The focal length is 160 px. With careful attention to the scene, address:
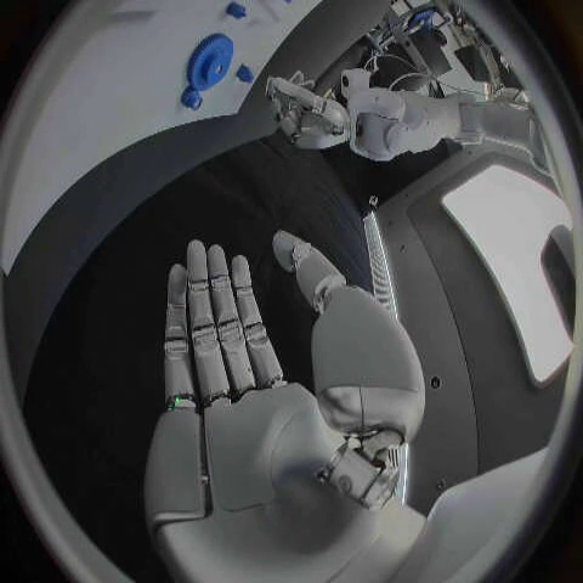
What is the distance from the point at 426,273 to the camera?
1327 mm

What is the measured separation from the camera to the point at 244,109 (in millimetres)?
276
